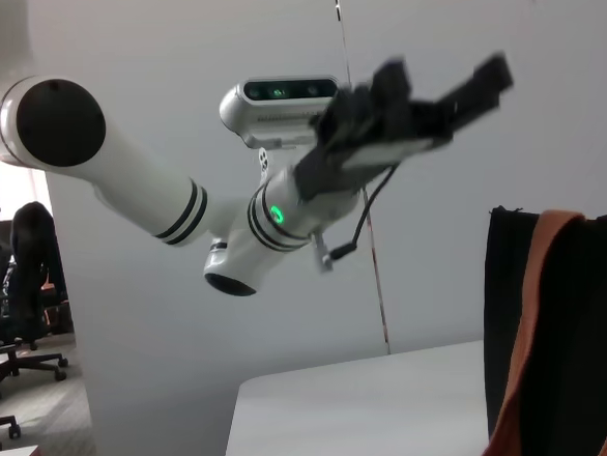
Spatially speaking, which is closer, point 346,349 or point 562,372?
point 562,372

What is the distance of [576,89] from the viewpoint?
2.748 ft

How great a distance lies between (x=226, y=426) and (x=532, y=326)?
67.2 centimetres

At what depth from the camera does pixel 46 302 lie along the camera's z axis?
10.664 ft

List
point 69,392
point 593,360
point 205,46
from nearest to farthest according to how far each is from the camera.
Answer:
1. point 593,360
2. point 205,46
3. point 69,392

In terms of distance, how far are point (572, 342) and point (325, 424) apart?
452mm

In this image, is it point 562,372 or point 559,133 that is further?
point 559,133

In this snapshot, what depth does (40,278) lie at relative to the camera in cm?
302.8

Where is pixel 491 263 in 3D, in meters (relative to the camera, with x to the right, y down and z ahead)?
(0.081, 0.016, 0.272)

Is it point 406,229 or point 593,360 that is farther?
point 406,229

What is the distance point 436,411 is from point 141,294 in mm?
408

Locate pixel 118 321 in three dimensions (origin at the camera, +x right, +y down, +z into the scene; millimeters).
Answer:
(-242, 123, 828)

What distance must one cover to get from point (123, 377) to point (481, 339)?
0.479 metres

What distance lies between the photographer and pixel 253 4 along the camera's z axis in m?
0.810

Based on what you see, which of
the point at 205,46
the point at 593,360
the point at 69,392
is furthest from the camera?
the point at 69,392

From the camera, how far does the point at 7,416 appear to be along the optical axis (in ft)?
7.973

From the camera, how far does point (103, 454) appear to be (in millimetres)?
837

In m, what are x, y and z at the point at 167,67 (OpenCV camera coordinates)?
(-0.174, -0.205, 0.810)

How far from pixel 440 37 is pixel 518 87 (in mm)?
122

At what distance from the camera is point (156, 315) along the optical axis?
0.829 m

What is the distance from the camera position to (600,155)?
84.4 centimetres

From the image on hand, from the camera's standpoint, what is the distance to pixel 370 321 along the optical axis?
842 millimetres

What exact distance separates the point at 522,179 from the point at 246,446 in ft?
1.630
